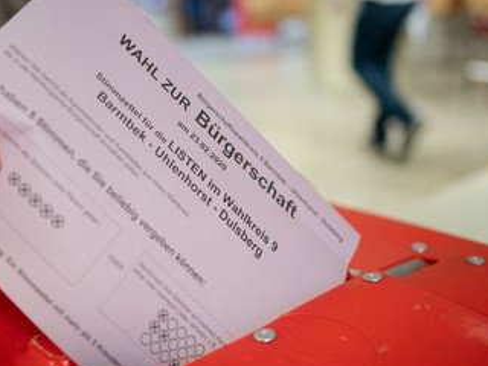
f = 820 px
the blue jeans depth	4.8 metres
